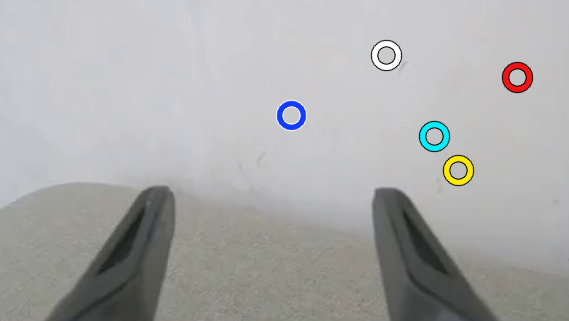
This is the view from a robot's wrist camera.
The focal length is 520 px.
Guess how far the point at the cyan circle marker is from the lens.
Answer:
Maybe 52.3 cm.
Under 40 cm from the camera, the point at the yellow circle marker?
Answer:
no
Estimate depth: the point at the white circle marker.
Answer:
50.2 cm or so.
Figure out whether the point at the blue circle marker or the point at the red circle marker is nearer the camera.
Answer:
The point at the red circle marker sits closer.
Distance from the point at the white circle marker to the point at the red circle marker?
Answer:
It comes to 11.9 cm.
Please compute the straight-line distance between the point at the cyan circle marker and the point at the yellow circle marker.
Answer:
Roughly 4.2 cm in a straight line.
